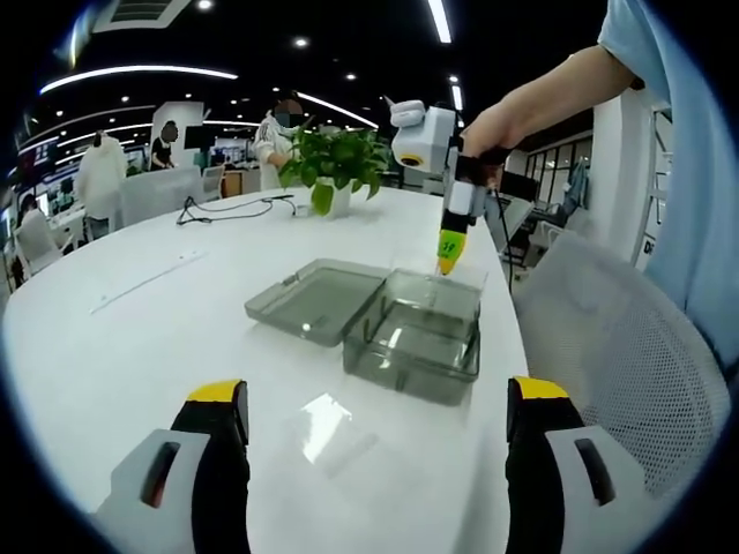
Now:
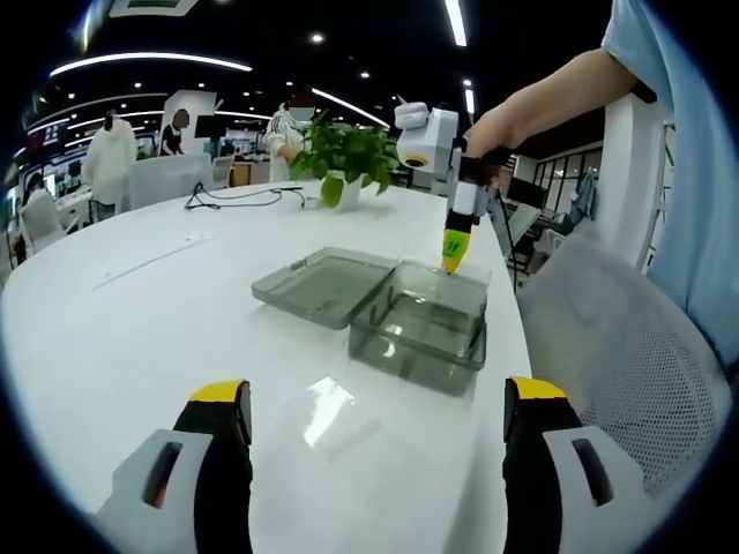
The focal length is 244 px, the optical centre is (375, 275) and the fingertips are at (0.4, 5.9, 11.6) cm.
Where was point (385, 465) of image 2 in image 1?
[384, 477]
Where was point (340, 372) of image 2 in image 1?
[335, 388]
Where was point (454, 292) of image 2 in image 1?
[448, 298]
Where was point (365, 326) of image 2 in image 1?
[358, 342]
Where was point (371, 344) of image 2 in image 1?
[365, 358]
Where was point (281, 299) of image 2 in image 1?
[274, 317]
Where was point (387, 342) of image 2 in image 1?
[381, 356]
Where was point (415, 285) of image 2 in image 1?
[408, 293]
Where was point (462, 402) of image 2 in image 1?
[458, 412]
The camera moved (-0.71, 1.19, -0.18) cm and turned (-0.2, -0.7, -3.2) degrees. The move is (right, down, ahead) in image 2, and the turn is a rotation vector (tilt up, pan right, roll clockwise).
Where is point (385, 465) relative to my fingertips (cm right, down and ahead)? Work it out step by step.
Same point in image 1: (384, 477)
Lens distortion: too large to triangulate
Estimated depth ≈ 12.6 cm
Right of the camera ≈ 0.7 cm
Down from the camera ≈ 12.7 cm
From the fingertips = (right, down, depth) - fingertips = (0.7, 12.7, 12.6) - (0.4, 5.9, 11.6) = (0.3, 6.8, 1.0) cm
If I closed now, would that point be between the fingertips? no
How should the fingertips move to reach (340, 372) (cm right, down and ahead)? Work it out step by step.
Same point in image 1: (335, 388)
Lens distortion: too large to triangulate
Estimated depth ≈ 19.9 cm
Right of the camera ≈ -3.1 cm
Down from the camera ≈ 8.4 cm
From the fingertips = (right, down, depth) - fingertips = (-3.1, 8.4, 19.9) - (0.4, 5.9, 11.6) = (-3.5, 2.5, 8.3) cm
If I closed now, would that point be between the fingertips? no
